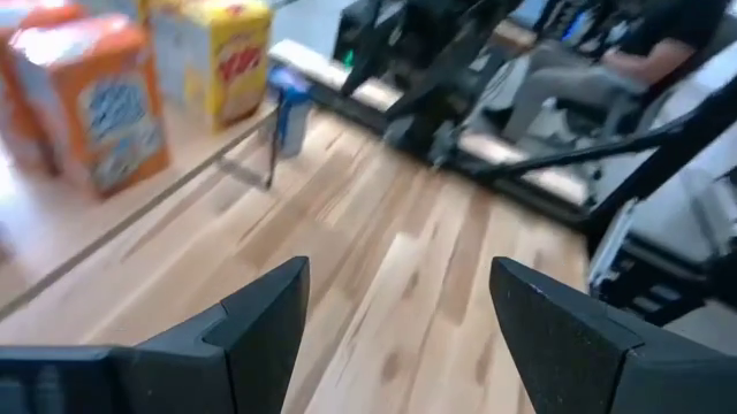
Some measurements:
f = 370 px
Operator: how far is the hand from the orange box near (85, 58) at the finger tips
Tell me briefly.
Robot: About 260 mm straight-line.
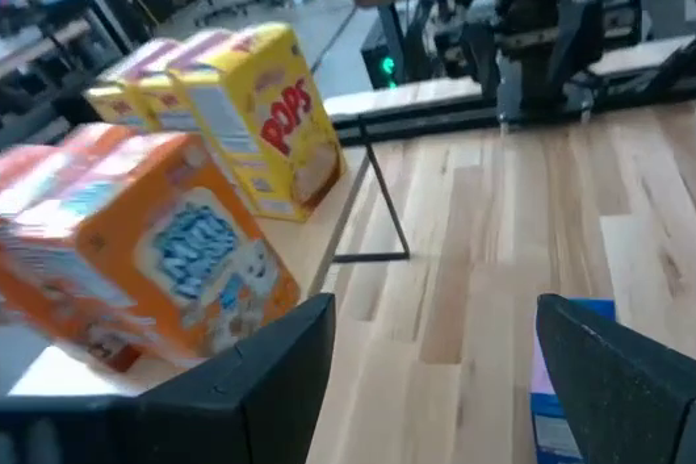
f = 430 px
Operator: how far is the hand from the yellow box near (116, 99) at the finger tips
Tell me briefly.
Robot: About 297 mm straight-line.
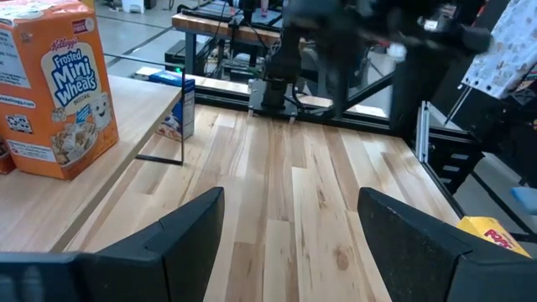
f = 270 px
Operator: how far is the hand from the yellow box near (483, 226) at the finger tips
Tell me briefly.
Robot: About 304 mm straight-line.
